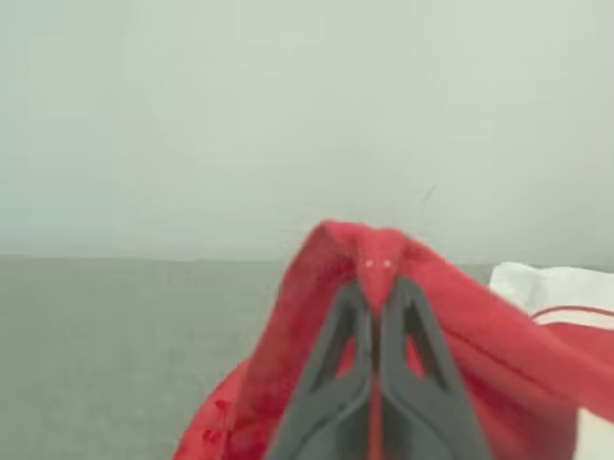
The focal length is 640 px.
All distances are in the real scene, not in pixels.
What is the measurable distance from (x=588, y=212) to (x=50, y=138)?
0.526m

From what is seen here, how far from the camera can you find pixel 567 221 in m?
0.656

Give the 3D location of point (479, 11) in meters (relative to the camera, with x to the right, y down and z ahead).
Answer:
(0.152, -0.191, 0.552)

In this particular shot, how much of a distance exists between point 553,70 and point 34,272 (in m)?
0.476

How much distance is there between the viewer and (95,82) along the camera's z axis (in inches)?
20.38

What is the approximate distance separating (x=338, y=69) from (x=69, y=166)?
23.7 cm

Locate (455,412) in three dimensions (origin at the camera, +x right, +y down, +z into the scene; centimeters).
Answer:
(1.9, 2.3, 7.5)

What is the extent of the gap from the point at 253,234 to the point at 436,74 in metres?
0.220

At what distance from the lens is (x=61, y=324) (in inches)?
13.57

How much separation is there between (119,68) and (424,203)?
297 mm

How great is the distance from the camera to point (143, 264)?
1.387ft

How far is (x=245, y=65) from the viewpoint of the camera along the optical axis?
535mm

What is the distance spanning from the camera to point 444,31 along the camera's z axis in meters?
0.554

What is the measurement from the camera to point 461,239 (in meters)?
0.637

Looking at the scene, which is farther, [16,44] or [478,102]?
[478,102]

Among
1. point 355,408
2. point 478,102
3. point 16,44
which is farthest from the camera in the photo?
point 478,102

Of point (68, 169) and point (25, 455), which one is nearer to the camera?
point (25, 455)

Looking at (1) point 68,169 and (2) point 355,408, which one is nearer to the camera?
(2) point 355,408

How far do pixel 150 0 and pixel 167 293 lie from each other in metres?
0.243

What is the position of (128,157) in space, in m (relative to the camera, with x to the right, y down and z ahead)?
(-0.146, -0.059, 0.544)

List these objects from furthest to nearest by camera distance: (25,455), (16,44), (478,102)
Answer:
(478,102), (16,44), (25,455)

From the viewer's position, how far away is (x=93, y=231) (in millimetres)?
559

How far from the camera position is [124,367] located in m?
0.313
